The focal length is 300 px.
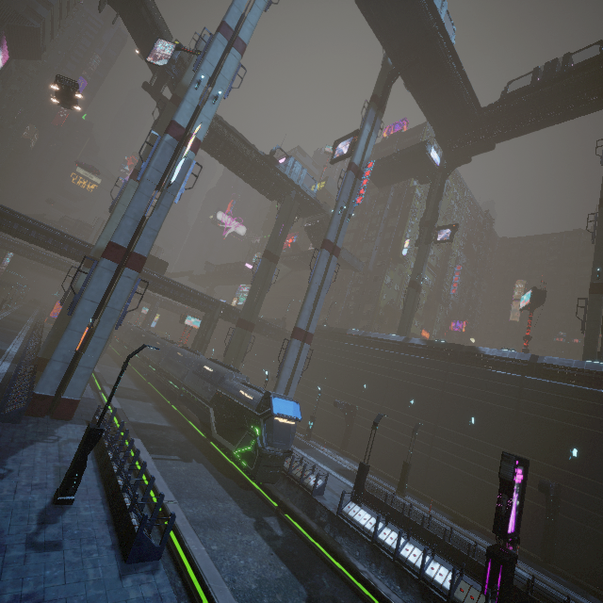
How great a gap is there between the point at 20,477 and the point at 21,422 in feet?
18.2

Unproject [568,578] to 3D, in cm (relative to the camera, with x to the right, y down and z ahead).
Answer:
(1614, 1677, 1822)

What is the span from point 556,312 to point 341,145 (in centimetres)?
7293

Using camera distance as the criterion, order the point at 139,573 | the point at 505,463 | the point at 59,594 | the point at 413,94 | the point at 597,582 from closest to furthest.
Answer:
the point at 59,594, the point at 139,573, the point at 505,463, the point at 597,582, the point at 413,94

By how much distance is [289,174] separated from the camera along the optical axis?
134 ft

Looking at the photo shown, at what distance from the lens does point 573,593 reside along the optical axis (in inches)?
647

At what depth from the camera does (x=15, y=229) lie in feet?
92.5

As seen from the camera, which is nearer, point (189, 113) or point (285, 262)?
point (189, 113)

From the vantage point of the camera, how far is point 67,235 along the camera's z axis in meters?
30.8

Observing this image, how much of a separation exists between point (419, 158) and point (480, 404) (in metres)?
34.5

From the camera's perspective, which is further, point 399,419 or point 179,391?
point 399,419

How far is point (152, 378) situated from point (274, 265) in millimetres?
19764

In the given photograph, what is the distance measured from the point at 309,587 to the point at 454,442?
1994cm

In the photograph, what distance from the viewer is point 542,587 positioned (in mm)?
15859

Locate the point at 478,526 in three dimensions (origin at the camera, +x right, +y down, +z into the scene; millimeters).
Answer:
(13211, 16804, 22547)

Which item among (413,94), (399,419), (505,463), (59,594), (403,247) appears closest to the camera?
(59,594)

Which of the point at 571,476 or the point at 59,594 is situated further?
the point at 571,476

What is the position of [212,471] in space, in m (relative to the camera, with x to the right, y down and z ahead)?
(-5.69, 10.88, 19.28)

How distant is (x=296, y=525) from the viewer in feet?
51.2

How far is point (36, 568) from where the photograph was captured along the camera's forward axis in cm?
746

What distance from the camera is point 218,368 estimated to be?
61.4 metres

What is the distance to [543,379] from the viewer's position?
24.1m

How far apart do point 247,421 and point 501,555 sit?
14.0m
